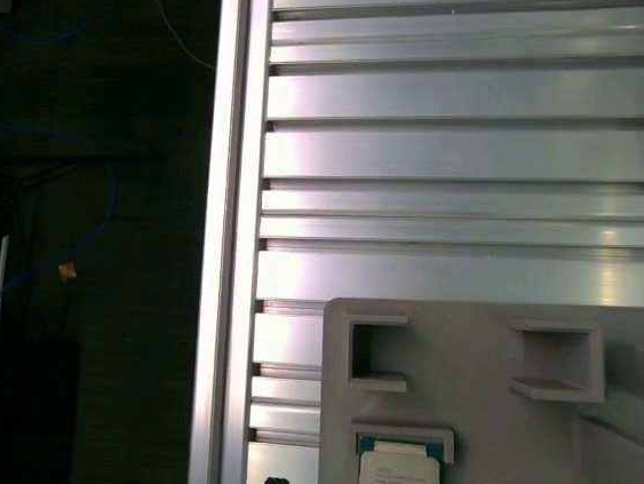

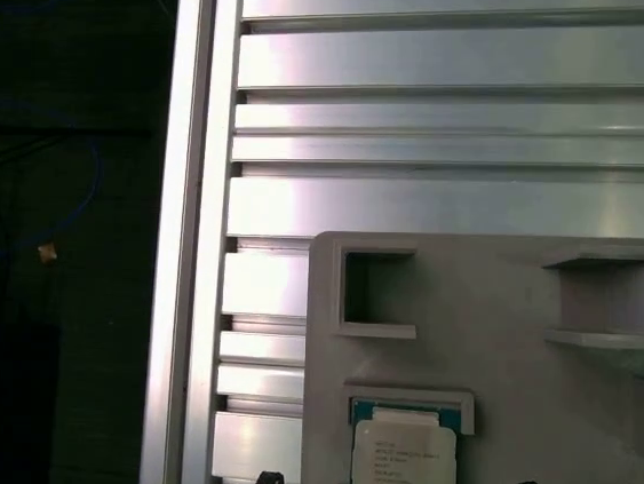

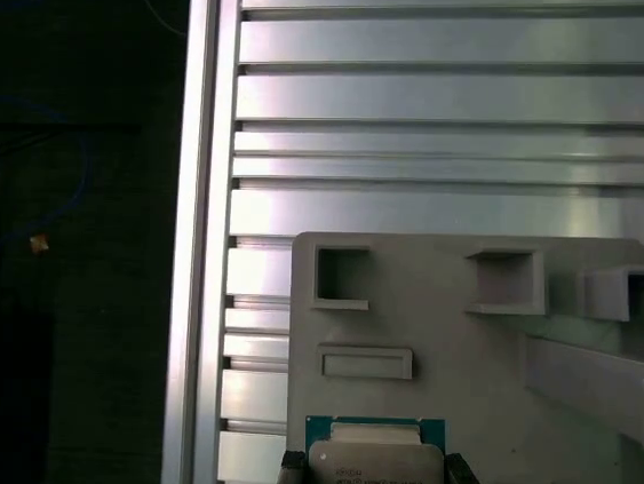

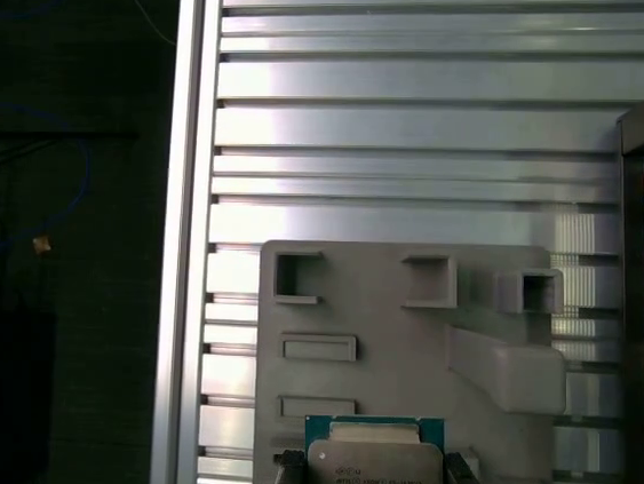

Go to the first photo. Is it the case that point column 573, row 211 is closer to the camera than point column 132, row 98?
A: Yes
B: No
A
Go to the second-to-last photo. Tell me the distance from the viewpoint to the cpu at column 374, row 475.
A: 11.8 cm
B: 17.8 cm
A
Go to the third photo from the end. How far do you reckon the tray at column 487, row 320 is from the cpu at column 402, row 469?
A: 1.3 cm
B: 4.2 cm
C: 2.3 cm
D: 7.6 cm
D
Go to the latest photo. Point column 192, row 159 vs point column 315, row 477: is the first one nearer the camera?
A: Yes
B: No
B
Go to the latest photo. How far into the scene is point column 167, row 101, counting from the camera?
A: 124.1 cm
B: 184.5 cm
A
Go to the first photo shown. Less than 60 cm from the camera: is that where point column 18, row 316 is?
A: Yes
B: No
B
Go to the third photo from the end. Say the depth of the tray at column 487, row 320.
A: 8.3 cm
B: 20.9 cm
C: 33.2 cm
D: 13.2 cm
B
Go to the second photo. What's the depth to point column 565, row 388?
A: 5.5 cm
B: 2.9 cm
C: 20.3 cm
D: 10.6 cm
C
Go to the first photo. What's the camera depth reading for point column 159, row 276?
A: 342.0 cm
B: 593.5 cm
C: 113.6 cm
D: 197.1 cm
C
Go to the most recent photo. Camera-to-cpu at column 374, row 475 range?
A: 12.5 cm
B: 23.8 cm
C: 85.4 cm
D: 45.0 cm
A
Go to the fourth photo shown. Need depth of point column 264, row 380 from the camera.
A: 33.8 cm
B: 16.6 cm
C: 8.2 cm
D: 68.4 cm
A
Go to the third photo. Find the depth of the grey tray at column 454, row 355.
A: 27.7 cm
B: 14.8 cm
A
